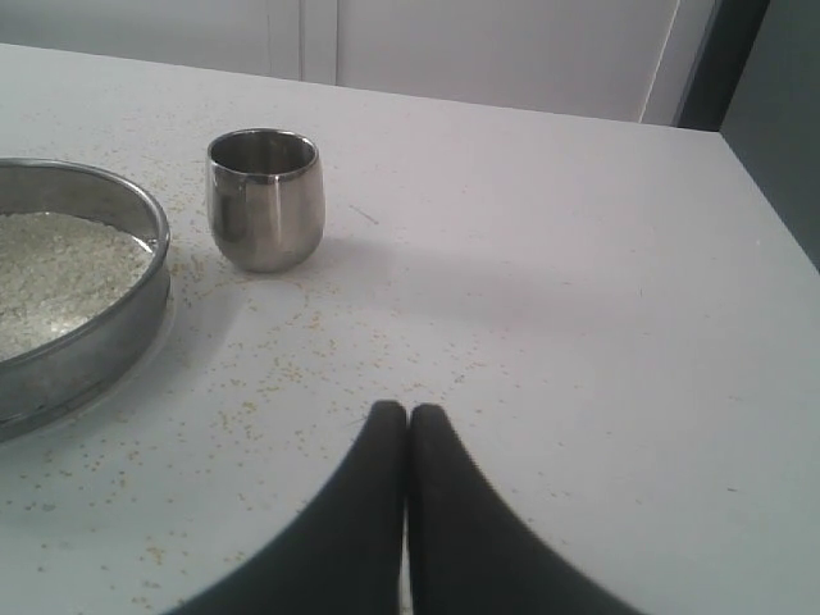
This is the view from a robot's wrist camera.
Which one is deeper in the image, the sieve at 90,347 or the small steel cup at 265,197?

In terms of distance to the camera, between the small steel cup at 265,197 and the sieve at 90,347 the larger belongs to the small steel cup.

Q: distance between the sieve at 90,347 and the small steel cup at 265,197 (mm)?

From the sieve at 90,347 to the small steel cup at 265,197 it is 125 millimeters.

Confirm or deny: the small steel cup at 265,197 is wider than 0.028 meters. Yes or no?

Yes.

